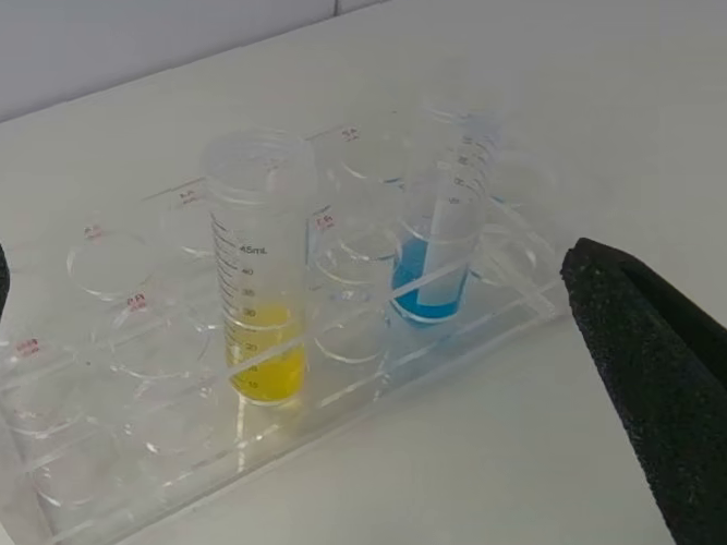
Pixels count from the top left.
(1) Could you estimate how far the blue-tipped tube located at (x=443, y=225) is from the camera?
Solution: 24.8 centimetres
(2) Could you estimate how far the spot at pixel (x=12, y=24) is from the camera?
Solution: 34.7 centimetres
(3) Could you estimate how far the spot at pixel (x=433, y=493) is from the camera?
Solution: 27.3 centimetres
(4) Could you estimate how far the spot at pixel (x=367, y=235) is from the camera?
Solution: 35.2 centimetres
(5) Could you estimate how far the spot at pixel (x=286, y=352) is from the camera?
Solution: 23.5 centimetres
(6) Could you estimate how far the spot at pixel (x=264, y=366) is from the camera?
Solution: 23.5 centimetres
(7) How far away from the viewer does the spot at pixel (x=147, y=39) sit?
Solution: 40.5 centimetres
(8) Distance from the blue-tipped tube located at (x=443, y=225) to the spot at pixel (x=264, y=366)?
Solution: 7.7 centimetres
